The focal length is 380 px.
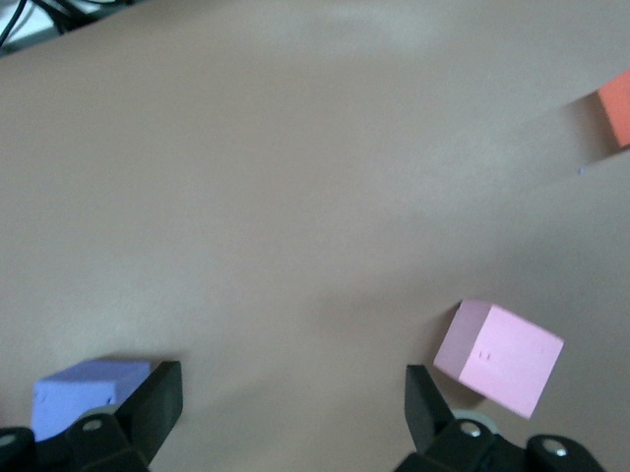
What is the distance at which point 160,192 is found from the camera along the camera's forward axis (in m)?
0.346

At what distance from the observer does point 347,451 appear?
0.331 m

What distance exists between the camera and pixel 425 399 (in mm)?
122

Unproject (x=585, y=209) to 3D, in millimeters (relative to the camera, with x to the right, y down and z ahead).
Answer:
(247, -28, 350)

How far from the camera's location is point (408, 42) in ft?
1.184

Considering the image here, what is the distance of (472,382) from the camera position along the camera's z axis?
277 mm

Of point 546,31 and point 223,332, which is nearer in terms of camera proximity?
point 223,332

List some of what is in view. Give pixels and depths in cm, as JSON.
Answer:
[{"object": "purple block", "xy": [83, 394], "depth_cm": 27.7}]

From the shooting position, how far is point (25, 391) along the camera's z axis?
0.333 meters

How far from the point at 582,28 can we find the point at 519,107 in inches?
4.02

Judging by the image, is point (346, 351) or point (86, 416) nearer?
point (86, 416)

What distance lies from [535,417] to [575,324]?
9.0cm

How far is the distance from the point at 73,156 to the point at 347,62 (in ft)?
0.884

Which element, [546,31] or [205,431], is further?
[546,31]

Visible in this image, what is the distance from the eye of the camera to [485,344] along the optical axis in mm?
281

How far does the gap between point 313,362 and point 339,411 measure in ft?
0.158

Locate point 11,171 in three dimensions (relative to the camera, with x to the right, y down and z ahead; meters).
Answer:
(-0.281, -0.063, 0.347)

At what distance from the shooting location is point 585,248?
1.137 feet
